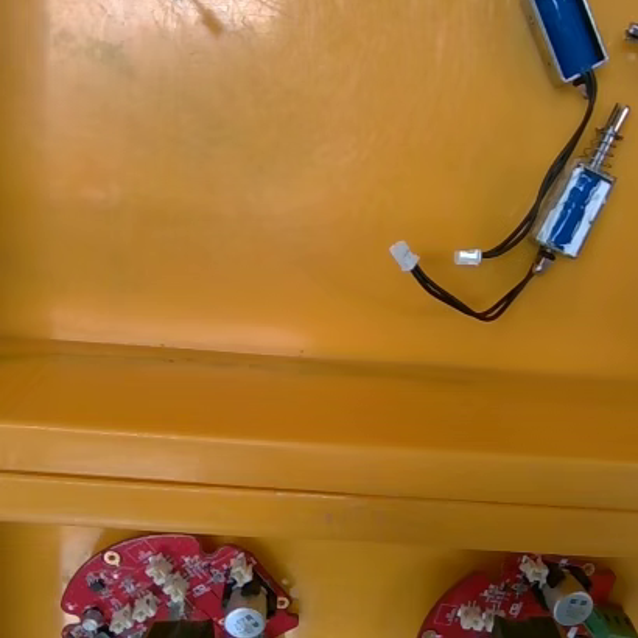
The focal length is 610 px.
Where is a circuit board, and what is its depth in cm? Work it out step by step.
Position in the image: (109, 590)
Edges: (62, 606), (297, 618)
Apparent size = sqrt((297 - 62)**2 + (618 - 606)**2) = 235 px
True size ~ 9.5 cm
Distance from the camera = focal length * true size / apparent size = 610 * 9.5 / 235 = 24.7 cm
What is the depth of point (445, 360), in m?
0.229
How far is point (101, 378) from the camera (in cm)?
19.9
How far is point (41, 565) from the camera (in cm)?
25.3
